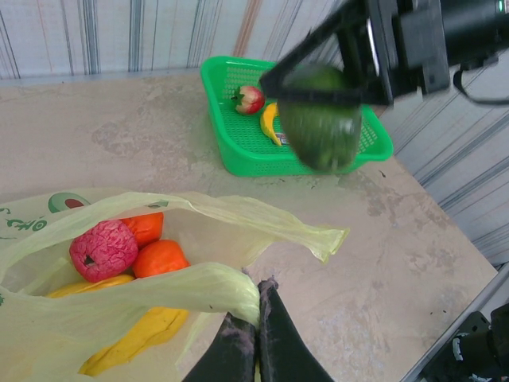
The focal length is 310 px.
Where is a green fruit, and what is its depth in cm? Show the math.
Position in the image: (62, 200)
Edge pixels: (47, 205), (81, 197)
Size in the image = sqrt((81 - 47)**2 + (205 - 197)**2) = 35 px
Real size ~ 3.8 cm
Depth = focal length * real size / size in the image = 310 * 3.8 / 35 = 33.7 cm
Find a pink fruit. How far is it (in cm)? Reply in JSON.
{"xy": [105, 251], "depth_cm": 33.4}
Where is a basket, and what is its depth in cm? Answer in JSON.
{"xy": [250, 154], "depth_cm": 48.4}
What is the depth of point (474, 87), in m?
0.67
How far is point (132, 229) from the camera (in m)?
0.38
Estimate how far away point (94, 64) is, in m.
0.62
